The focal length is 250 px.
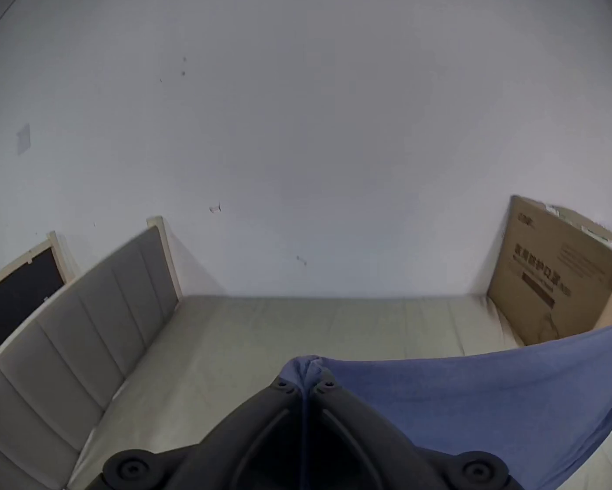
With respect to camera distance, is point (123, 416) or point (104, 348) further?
point (104, 348)

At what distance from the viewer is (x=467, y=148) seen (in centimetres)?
78.9

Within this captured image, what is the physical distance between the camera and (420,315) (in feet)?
2.973

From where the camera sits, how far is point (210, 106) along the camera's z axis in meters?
0.784

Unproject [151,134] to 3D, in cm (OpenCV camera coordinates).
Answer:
(-61.8, -45.6, 82.2)

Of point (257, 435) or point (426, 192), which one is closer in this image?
point (257, 435)

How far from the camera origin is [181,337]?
0.813 meters

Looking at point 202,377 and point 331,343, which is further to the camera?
point 331,343

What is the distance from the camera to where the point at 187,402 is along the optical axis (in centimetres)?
55.9

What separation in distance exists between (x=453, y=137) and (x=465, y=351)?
0.785m

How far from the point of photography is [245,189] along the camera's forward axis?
90.5cm

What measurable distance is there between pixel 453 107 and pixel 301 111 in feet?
1.858

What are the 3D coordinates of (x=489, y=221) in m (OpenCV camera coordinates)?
(0.801, -0.117, 0.893)

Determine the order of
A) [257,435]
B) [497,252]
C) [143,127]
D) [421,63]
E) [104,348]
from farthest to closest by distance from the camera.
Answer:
1. [497,252]
2. [143,127]
3. [421,63]
4. [104,348]
5. [257,435]

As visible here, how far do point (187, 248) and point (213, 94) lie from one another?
640 mm

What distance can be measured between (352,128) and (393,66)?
285 millimetres

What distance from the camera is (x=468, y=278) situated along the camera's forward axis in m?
1.001

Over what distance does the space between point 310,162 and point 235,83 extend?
405 mm

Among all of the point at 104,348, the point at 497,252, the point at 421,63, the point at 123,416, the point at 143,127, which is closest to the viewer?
the point at 123,416

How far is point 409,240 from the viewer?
94.9 centimetres

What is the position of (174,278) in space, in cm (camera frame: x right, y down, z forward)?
(-60.6, 14.4, 103.3)

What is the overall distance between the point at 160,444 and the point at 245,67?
3.900 feet

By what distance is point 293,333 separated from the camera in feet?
2.762
